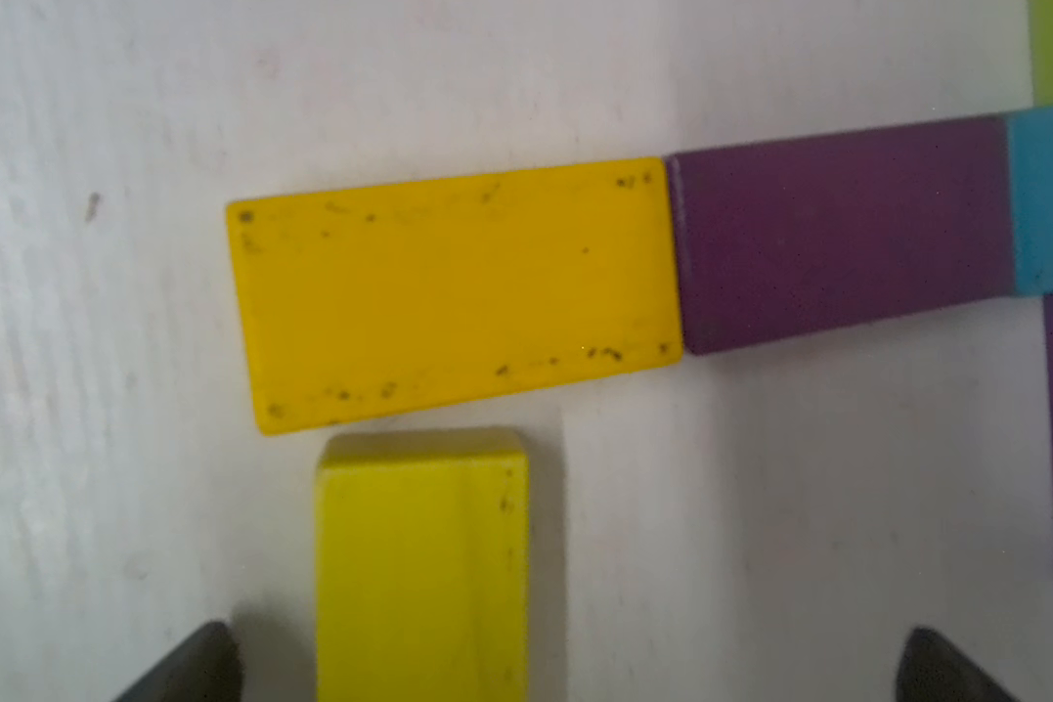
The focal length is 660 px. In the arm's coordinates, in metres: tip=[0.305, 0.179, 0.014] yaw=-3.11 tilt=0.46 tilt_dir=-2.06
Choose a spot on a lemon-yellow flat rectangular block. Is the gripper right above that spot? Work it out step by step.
Lemon-yellow flat rectangular block: at (422, 651)
Spot straight below the gripper: (535, 616)
Error right in the image ≈ -0.018 m
Error up in the image ≈ 0.004 m
Image right, in the arm's axes = (cos(yaw), sin(yaw)) = (cos(-3.11), sin(-3.11)) = (-1.000, -0.032)
Image up, in the arm's axes = (-sin(yaw), cos(yaw)) = (0.032, -1.000)
Move = error right × image right + error up × image up = -0.018 × (-1.000, -0.032) + 0.004 × (0.032, -1.000) = (0.018, -0.003) m
Goal = tip + move = (0.305, 0.179) + (0.018, -0.003) = (0.323, 0.176) m
Length of the move = √(0.018² + (-0.003)²) = 0.018 m
Lined up (within 0.02 m)? 0.018 < 0.02, so yes
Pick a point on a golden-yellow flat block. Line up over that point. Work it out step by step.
Golden-yellow flat block: at (453, 293)
Spot straight below the gripper: (535, 616)
Error right in the image ≈ -0.013 m
Error up in the image ≈ 0.049 m
Image right, in the arm's axes = (cos(yaw), sin(yaw)) = (cos(-3.11), sin(-3.11)) = (-1.000, -0.032)
Image up, in the arm's axes = (-sin(yaw), cos(yaw)) = (0.032, -1.000)
Move = error right × image right + error up × image up = -0.013 × (-1.000, -0.032) + 0.049 × (0.032, -1.000) = (0.015, -0.049) m
Goal = tip + move = (0.305, 0.179) + (0.015, -0.049) = (0.320, 0.130) m
Length of the move = √(0.015² + (-0.049)²) = 0.051 m
Already lined up (within 0.02 m)? 0.051 ≥ 0.02, so no
